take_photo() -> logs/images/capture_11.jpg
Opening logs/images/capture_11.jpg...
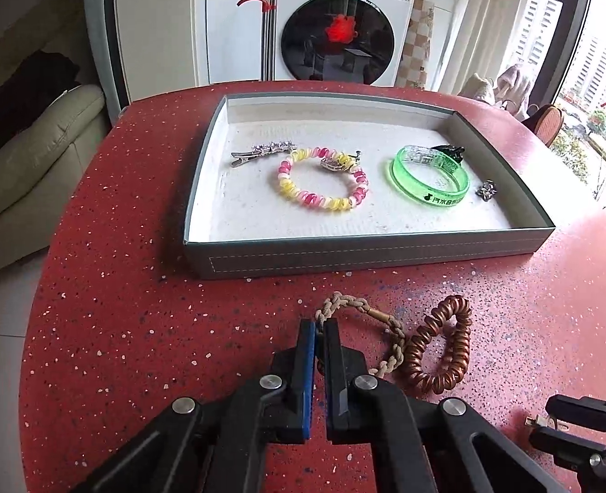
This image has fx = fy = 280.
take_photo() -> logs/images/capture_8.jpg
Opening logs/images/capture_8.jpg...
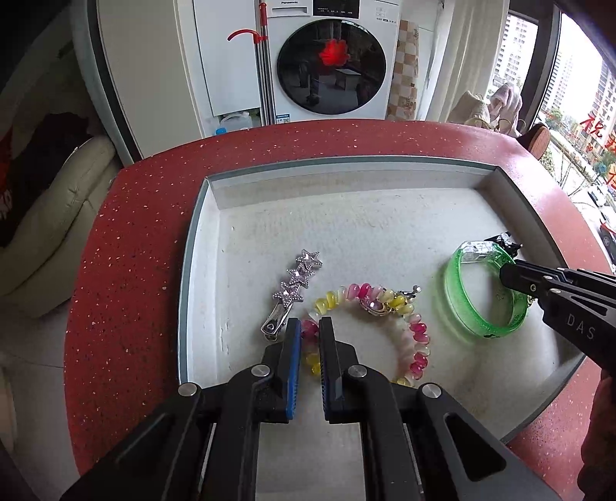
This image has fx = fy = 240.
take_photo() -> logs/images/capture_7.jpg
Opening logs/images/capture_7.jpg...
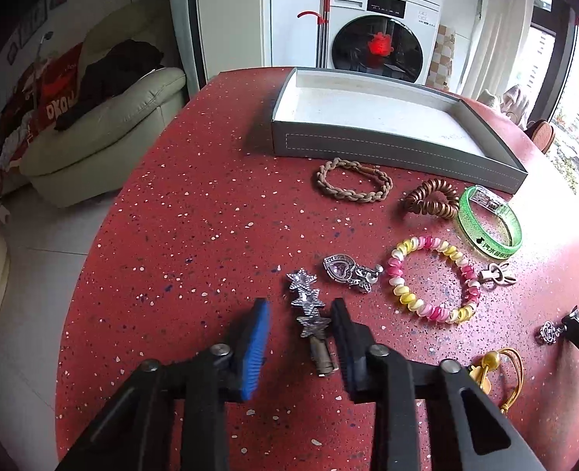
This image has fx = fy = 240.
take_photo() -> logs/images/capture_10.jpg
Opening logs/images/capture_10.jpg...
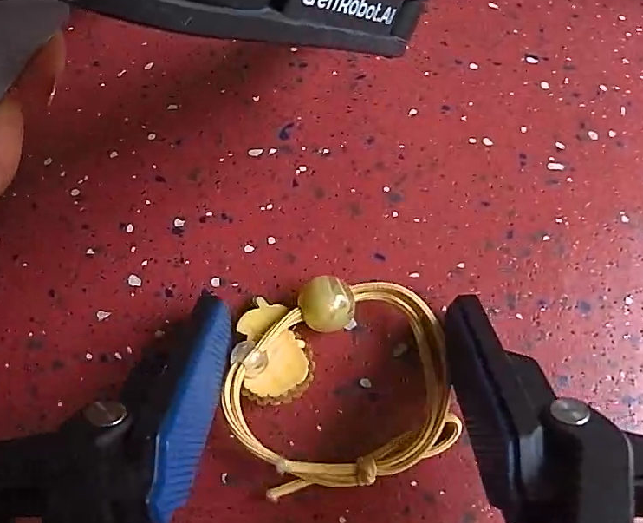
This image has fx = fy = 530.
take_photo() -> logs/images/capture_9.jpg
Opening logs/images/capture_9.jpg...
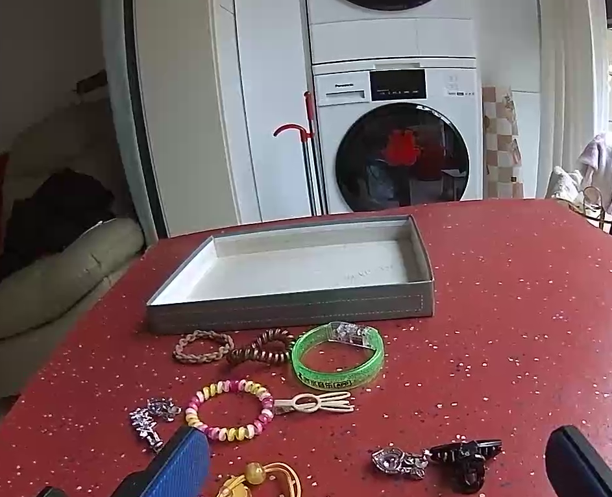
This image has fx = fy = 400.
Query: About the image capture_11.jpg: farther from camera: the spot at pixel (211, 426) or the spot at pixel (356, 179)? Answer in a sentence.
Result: Depth comparison of the spot at pixel (211, 426) and the spot at pixel (356, 179): the farther is the spot at pixel (356, 179).
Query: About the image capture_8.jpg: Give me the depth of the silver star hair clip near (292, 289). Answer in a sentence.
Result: The depth at the silver star hair clip near (292, 289) is 14.1 cm.
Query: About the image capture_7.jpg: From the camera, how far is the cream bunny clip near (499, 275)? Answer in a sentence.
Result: Along the camera's viewing axis, the cream bunny clip near (499, 275) is 13.0 cm out.
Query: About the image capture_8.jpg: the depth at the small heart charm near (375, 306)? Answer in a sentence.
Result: The estimated depth of the small heart charm near (375, 306) from the camera is 13.0 cm.
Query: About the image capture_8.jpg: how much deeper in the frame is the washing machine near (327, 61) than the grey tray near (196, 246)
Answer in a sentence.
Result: How much farther the washing machine near (327, 61) is than the grey tray near (196, 246) from the camera: 61.4 cm.
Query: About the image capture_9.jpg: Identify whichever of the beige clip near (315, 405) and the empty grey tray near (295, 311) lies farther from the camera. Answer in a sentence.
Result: Looking at the beige clip near (315, 405) and the empty grey tray near (295, 311), the one further back is the empty grey tray.
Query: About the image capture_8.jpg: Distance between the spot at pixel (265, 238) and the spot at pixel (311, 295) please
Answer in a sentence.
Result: A straight line from the spot at pixel (265, 238) to the spot at pixel (311, 295) would be 5.6 cm long.
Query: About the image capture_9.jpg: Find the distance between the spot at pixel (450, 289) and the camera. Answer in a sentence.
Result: The depth at the spot at pixel (450, 289) is 39.6 cm.
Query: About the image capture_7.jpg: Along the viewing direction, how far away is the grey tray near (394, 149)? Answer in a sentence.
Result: From the lens, the grey tray near (394, 149) is about 18.7 cm away.
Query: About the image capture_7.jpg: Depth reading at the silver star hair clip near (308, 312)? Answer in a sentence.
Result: The camera is separated from the silver star hair clip near (308, 312) by 12.5 cm.
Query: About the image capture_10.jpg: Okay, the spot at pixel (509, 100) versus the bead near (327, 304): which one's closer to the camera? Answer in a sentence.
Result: Of the spot at pixel (509, 100) and the bead near (327, 304), the shallower in depth is the bead near (327, 304).
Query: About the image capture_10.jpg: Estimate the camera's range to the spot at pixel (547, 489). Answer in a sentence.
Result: Measured from the camera, the spot at pixel (547, 489) is 7.1 cm away.
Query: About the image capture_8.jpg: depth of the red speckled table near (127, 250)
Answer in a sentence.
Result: Along the camera's viewing axis, the red speckled table near (127, 250) is 17.1 cm out.
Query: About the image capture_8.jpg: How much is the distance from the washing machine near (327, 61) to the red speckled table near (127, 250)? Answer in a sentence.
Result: As the crow flies, the washing machine near (327, 61) to the red speckled table near (127, 250) is 105.9 cm.
